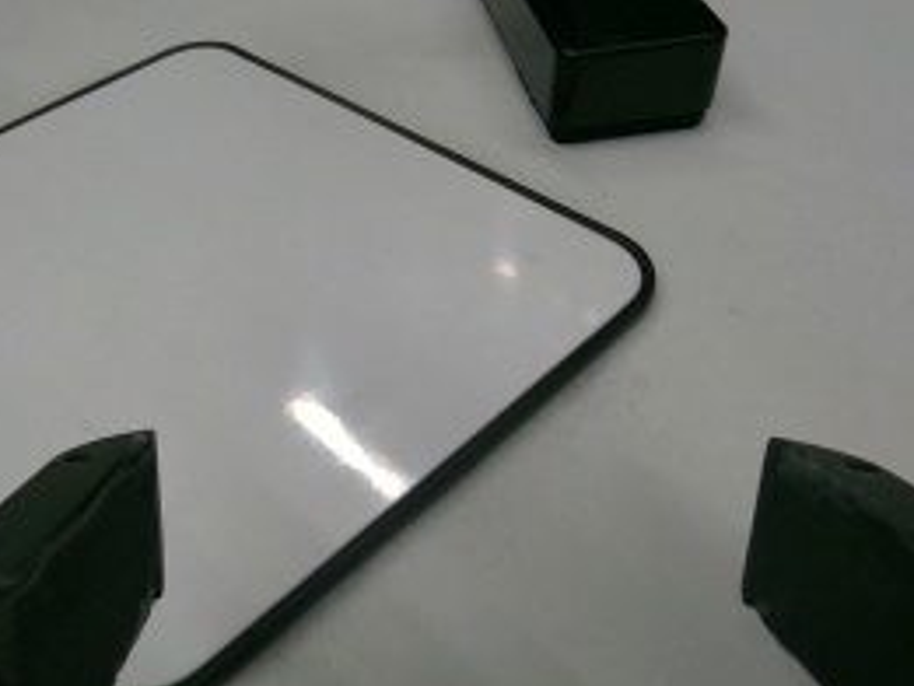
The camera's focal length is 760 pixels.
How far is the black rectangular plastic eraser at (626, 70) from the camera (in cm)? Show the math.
Actual size ~ 5.8 cm
Endpoints: (520, 70), (716, 70)
Apparent size = 716 - 520 = 196 px
Distance = focal length * actual size / apparent size = 760 * 5.8 / 196 = 22.5 cm
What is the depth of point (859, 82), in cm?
23.6
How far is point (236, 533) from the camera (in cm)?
14.9
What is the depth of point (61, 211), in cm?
22.4
